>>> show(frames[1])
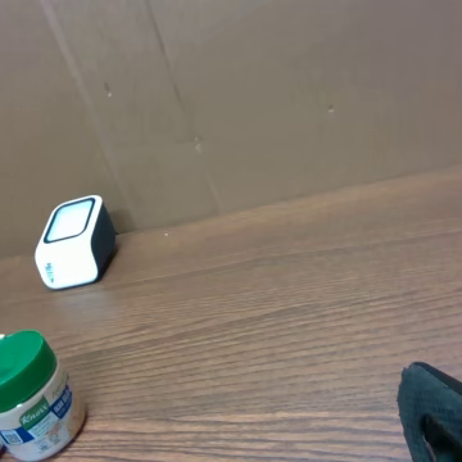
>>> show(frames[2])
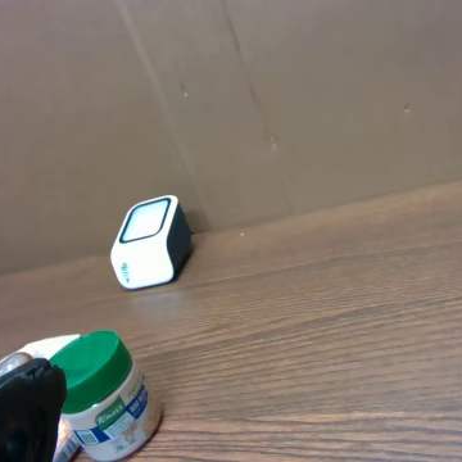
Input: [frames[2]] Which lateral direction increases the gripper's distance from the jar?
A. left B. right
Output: B
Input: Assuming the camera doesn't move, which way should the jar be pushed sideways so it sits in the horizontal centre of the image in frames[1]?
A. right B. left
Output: A
